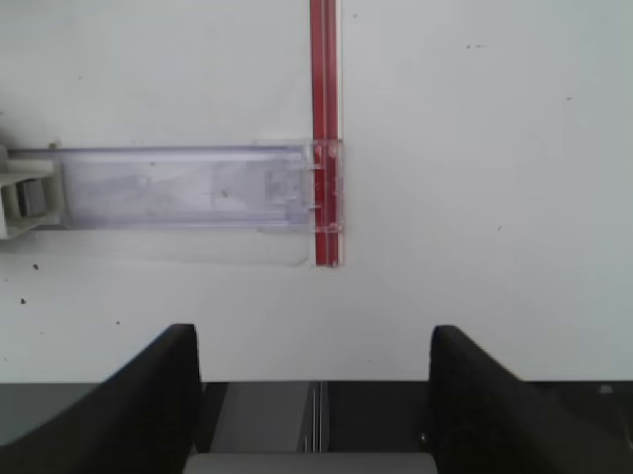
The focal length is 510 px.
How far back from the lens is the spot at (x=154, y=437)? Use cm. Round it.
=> 9 centimeters
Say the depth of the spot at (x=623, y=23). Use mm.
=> 196 millimeters
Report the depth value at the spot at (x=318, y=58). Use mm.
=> 200 millimeters
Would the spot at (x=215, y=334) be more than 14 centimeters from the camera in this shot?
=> yes
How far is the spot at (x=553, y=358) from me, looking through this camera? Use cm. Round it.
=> 24 centimeters
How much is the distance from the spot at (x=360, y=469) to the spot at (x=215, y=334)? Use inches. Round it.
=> 4 inches
